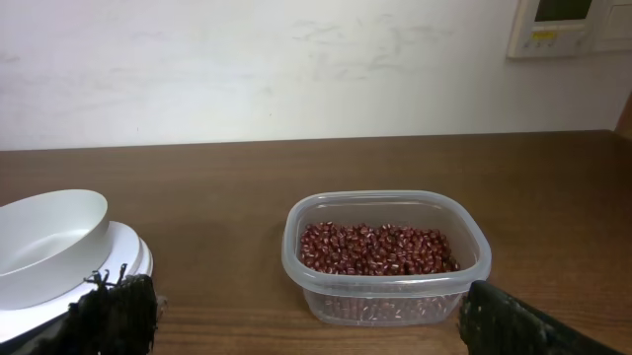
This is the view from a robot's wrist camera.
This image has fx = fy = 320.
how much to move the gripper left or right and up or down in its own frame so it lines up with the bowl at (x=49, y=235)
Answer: Left by 0.268 m and down by 0.116 m.
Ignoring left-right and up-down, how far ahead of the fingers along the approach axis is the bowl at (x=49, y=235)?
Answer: About 0.193 m.
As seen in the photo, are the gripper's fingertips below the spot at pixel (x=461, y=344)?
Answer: No.
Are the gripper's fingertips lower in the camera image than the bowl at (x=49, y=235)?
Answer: Yes.
